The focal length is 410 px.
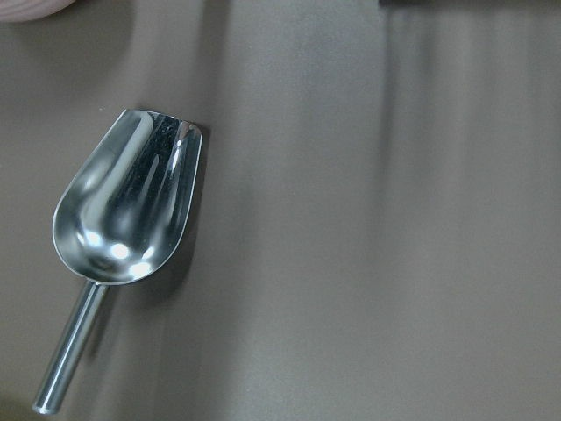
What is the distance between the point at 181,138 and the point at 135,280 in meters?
0.120

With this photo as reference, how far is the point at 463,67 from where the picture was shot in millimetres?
349

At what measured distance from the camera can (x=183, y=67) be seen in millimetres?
354

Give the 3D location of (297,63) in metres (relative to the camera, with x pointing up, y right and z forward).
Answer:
(0.127, 0.014, 0.352)

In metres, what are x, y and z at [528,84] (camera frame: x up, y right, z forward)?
(0.107, 0.212, 0.347)

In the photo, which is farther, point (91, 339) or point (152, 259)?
point (91, 339)

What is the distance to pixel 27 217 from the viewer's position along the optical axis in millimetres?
346

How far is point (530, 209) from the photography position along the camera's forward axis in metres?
0.339

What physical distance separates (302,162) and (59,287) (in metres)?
0.231

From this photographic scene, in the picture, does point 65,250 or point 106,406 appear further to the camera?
point 106,406

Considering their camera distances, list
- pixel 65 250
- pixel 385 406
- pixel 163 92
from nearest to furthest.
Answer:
pixel 65 250, pixel 385 406, pixel 163 92

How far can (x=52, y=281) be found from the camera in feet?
1.118

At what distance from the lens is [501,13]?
1.157ft

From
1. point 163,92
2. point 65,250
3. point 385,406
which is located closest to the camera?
point 65,250

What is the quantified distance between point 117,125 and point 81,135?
4.5 cm

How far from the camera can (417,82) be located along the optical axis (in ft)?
1.145

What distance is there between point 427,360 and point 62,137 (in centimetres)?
36.1

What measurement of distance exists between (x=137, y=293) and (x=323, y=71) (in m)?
0.246

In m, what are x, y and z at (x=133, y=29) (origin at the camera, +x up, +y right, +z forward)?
(0.159, -0.131, 0.358)

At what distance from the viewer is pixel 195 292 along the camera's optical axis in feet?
1.110

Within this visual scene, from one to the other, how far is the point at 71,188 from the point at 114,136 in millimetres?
53

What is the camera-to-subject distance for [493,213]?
1.112ft
